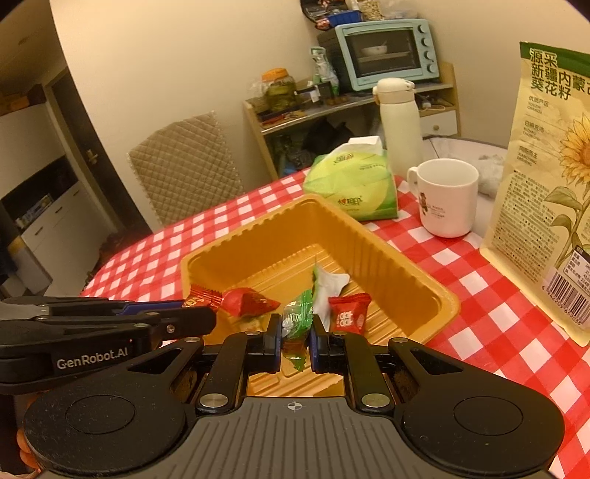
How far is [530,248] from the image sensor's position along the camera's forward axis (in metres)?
0.213

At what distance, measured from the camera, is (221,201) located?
3.896ft

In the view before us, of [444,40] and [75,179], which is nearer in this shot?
[444,40]

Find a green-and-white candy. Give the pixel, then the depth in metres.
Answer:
[328, 285], 0.305 metres

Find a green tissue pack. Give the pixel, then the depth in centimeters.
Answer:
(353, 181), 37.2 centimeters

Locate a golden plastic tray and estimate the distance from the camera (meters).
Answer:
(382, 275), 0.267 meters

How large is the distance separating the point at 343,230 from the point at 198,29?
128.0cm

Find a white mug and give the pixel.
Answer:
(446,196)

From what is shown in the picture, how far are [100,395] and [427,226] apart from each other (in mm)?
372

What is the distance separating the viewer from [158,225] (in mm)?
1408

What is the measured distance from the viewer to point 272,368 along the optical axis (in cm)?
9.1

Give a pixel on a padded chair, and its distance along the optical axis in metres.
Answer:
(184, 165), 1.080 metres

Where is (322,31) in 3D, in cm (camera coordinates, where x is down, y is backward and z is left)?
(-108.1, -100.5, -13.2)

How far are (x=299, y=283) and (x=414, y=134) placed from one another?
0.314 meters

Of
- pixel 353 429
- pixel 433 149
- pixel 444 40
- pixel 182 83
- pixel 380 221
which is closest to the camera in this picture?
pixel 353 429

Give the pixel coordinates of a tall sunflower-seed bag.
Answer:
(553, 184)

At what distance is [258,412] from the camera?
54mm

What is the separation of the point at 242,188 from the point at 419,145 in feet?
2.928

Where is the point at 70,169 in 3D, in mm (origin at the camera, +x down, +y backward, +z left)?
(-955, -2203, 2515)

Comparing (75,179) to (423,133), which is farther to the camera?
(75,179)

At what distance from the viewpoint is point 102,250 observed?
2497 millimetres

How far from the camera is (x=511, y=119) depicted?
2.320 feet

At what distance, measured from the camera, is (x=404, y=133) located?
0.404 m
